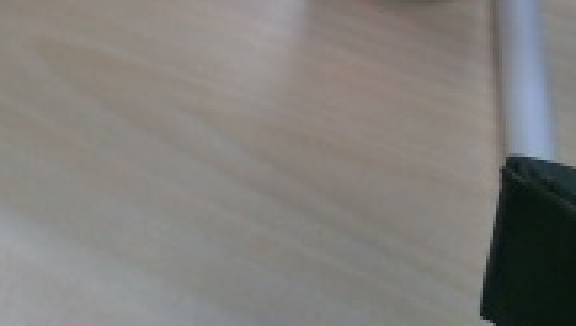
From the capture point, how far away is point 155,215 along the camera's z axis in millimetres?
173

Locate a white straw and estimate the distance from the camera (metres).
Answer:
[526,62], 0.224 metres

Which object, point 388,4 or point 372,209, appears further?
point 388,4

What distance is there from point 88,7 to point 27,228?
81 millimetres

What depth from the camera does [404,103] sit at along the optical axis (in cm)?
21.3

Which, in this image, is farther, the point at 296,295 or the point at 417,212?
the point at 417,212

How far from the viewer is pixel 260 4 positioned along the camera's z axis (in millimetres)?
227

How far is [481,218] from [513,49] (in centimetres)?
6.2

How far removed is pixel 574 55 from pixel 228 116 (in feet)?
0.384

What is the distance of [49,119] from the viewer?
18.3 cm

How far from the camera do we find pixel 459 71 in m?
0.225

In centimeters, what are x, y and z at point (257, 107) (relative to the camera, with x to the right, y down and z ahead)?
(-0.9, -1.6, 20.1)

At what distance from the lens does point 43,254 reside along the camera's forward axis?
0.161 m

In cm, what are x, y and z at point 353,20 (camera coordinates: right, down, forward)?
(2.0, -4.6, 23.0)

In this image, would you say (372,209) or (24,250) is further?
(372,209)

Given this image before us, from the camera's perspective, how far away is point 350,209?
187 mm

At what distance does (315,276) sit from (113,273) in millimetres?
49

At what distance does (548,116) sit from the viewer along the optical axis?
21.4 centimetres
